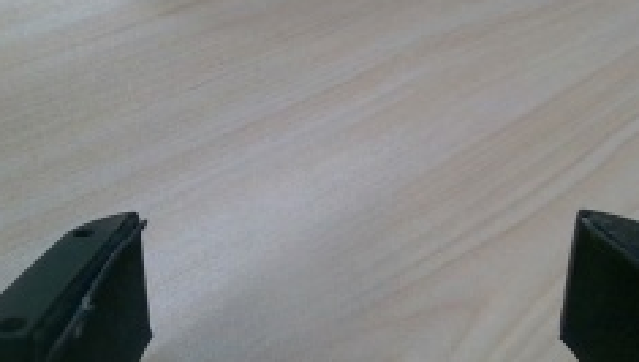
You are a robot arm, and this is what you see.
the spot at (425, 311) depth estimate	15.0cm
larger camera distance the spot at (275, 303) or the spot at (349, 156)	the spot at (349, 156)
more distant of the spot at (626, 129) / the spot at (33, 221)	the spot at (626, 129)
